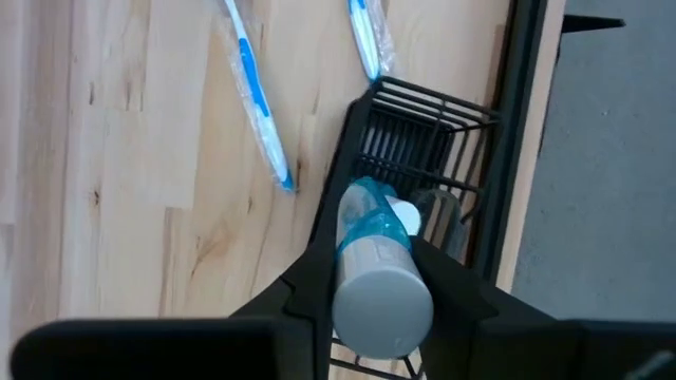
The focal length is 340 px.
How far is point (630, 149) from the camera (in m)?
1.180
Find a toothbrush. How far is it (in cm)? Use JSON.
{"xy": [266, 128], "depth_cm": 25.6}
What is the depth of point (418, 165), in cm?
27.1
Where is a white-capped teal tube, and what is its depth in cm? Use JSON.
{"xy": [383, 307], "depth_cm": 7.2}
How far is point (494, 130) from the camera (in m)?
0.269
